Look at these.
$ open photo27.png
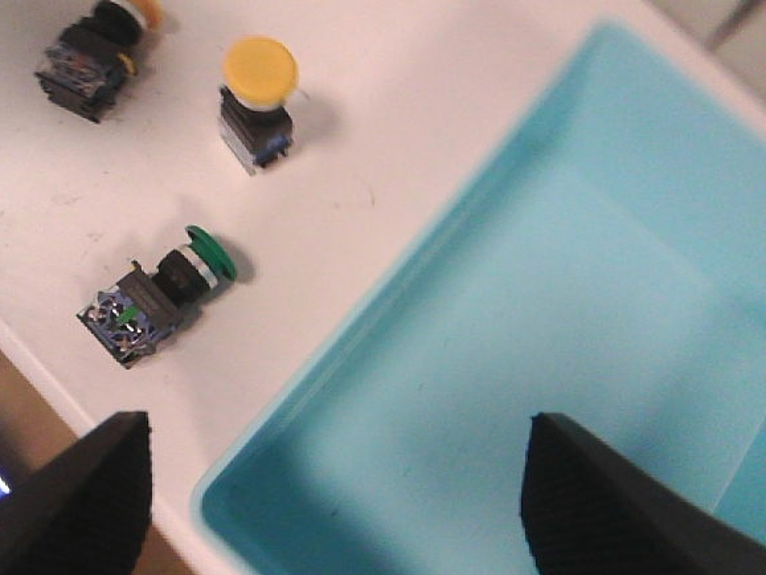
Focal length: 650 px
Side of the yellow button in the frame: left.
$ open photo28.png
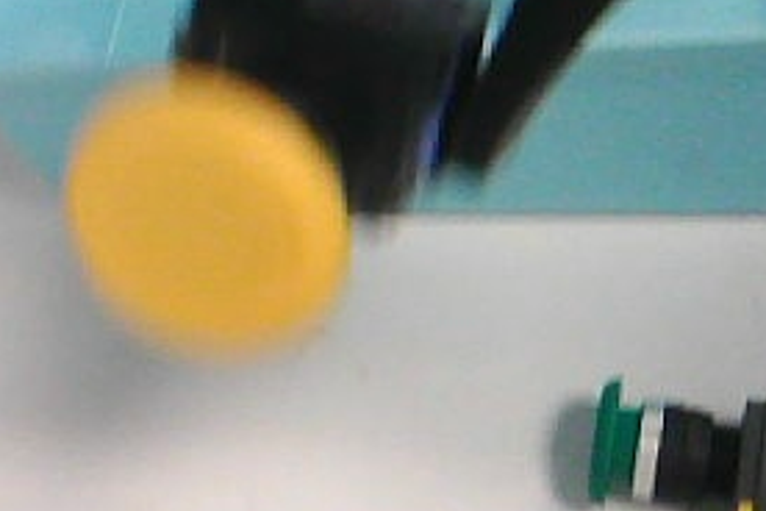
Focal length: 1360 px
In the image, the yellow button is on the left.
